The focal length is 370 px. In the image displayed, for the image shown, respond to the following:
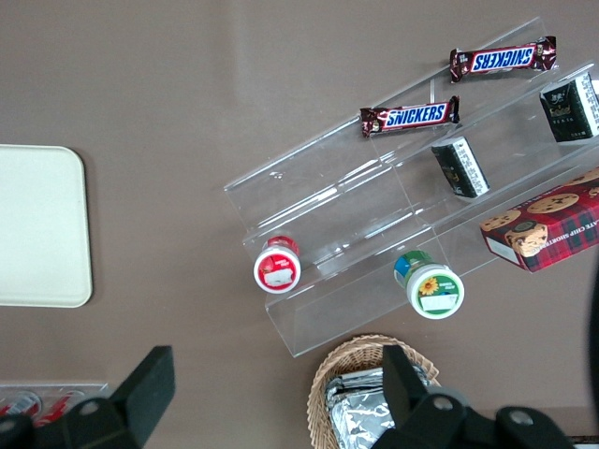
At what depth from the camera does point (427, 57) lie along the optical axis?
533 mm

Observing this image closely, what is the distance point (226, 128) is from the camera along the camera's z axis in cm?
54.8

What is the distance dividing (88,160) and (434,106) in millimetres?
502

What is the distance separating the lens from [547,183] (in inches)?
21.42

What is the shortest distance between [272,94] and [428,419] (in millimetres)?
511

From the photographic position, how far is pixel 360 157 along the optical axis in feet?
1.816

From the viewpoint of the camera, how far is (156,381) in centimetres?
12.5

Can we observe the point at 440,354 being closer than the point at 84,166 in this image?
No

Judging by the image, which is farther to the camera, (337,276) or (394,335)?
(394,335)

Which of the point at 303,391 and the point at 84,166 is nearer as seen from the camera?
the point at 84,166

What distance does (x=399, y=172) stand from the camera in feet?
1.836

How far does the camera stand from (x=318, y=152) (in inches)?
21.69

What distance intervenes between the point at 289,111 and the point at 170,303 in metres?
0.353

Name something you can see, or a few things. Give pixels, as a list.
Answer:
- cream rectangular tray [42, 225]

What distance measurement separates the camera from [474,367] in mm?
616

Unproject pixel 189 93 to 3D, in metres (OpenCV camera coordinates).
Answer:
(-0.167, -0.186, 0.539)

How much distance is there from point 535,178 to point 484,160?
7.7cm

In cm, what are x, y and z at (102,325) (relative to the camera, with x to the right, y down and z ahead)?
(-32.7, 16.8, 60.3)
